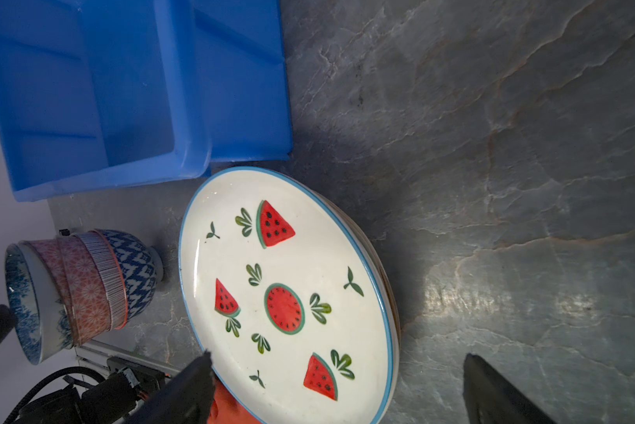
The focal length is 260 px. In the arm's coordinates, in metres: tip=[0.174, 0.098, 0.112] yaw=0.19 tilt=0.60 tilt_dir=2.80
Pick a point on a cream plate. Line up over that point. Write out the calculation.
Cream plate: at (288, 304)
Spot straight below the gripper: (410, 274)
Gap right in the picture ≈ -0.085 m
Gap up in the picture ≈ -0.029 m
Picture right, in the arm's axes = (cos(yaw), sin(yaw)) = (cos(0.19), sin(0.19)) = (0.982, 0.189)
Picture up, in the arm's axes = (-sin(yaw), cos(yaw)) = (-0.189, 0.982)
Move = gap right · picture right + gap up · picture up = -0.085 · (0.982, 0.189) + (-0.029) · (-0.189, 0.982) = (-0.078, -0.045) m
New position = tip + move = (0.174, 0.098) + (-0.078, -0.045) = (0.096, 0.053) m
Length of the move = √((-0.078)² + (-0.045)²) = 0.090 m
Lined up before moving (within 0.02 m)? 0.090 ≥ 0.02, so no
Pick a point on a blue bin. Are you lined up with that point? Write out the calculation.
Blue bin: at (136, 87)
Spot straight below the gripper: (410, 274)
Gap right in the picture ≈ -0.325 m
Gap up in the picture ≈ 0.154 m
Picture right, in the arm's axes = (cos(yaw), sin(yaw)) = (cos(0.19), sin(0.19)) = (0.982, 0.189)
Picture up, in the arm's axes = (-sin(yaw), cos(yaw)) = (-0.189, 0.982)
Move = gap right · picture right + gap up · picture up = -0.325 · (0.982, 0.189) + 0.154 · (-0.189, 0.982) = (-0.348, 0.090) m
New position = tip + move = (0.174, 0.098) + (-0.348, 0.090) = (-0.174, 0.188) m
Length of the move = √((-0.348)² + 0.090²) = 0.359 m
Lined up (within 0.02 m)? 0.359 ≥ 0.02, so no
